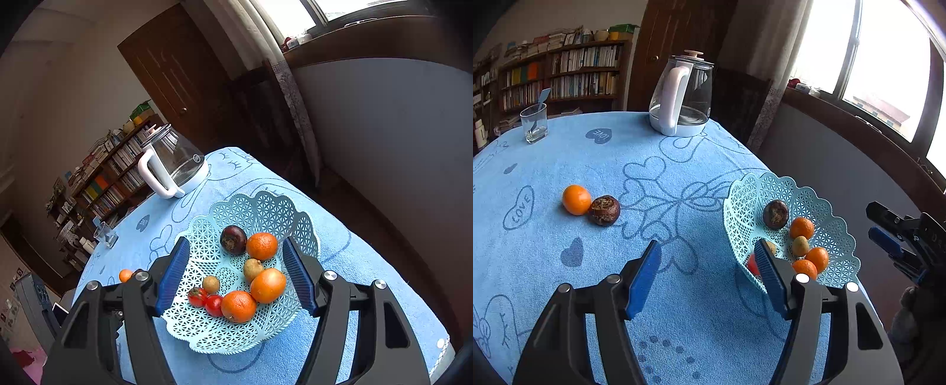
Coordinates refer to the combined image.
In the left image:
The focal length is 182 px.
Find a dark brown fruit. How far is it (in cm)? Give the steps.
Position in the image: (234, 239)
Edges: (231, 254), (236, 225)
Apparent size = √((236 − 231)² + (254 − 225)²) = 29 px
Physical size ≈ 4.1 cm
Distance = focal length × physical size / apparent size = 182 × 4.1 / 29 = 25.7 cm
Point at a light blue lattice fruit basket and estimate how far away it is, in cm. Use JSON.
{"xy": [259, 207], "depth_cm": 25.3}
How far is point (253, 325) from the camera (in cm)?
15.5
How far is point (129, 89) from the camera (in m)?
1.443
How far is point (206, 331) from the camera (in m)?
0.159
